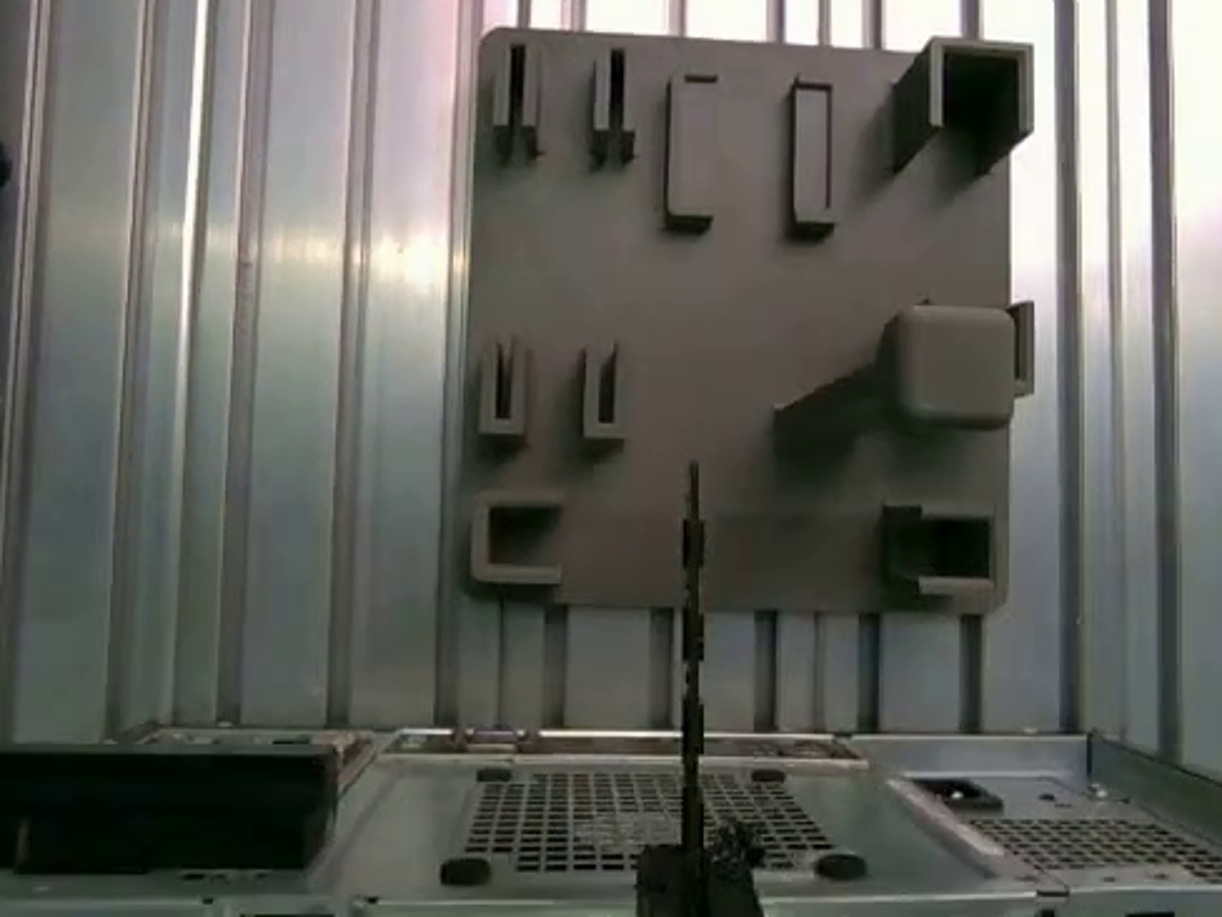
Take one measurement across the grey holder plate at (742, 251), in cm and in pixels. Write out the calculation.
True size ≈ 21.5 cm
Opposite edges: (743, 608), (756, 47)
Apparent size = sqrt((756 - 743)^2 + (608 - 47)^2) = 561 px
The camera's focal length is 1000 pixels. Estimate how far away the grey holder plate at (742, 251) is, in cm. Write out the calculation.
Depth = focal length * true size / apparent size = 1000 * 21.5 / 561 = 38.3 cm
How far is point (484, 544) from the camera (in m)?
0.326
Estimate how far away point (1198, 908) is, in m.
0.206
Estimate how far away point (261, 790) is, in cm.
22.2
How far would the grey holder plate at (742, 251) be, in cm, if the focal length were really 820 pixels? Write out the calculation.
Depth = focal length * true size / apparent size = 820 * 21.5 / 561 = 31.4 cm
